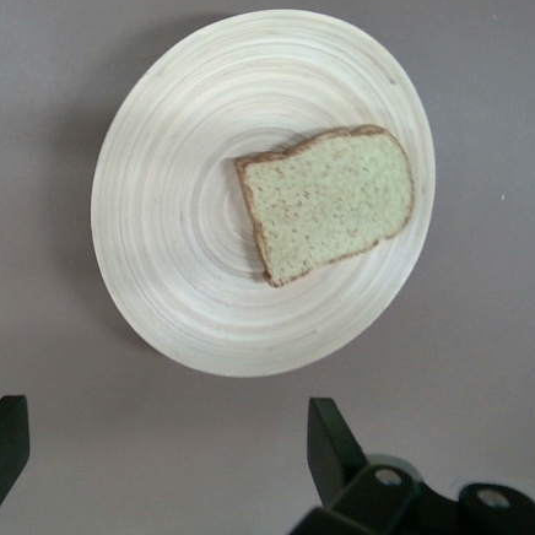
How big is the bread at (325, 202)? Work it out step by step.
Actual size ≈ 14.3 cm
Edges: (253, 224), (411, 176)
Size in pixels = √((411 - 253)² + (224 - 176)²) = 165 px
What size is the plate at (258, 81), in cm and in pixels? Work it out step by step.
Actual size ≈ 29.9 cm
Edges: (263, 11), (263, 374)
Size in pixels = 374 - 11 = 363 px
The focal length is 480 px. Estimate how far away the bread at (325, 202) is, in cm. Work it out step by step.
Distance = focal length · actual size / size in pixels = 480 · 14.3 / 165 = 41.6 cm
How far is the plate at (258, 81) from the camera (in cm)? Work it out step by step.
Distance = focal length · actual size / size in pixels = 480 · 29.9 / 363 = 39.5 cm
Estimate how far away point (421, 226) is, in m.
0.430
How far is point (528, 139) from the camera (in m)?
0.491
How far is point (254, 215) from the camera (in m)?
0.400
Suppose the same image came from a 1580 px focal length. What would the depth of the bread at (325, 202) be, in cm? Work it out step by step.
Distance = focal length · actual size / size in pixels = 1580 · 14.3 / 165 = 136.9 cm
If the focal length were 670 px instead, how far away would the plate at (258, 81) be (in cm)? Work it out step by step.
Distance = focal length · actual size / size in pixels = 670 · 29.9 / 363 = 55.2 cm
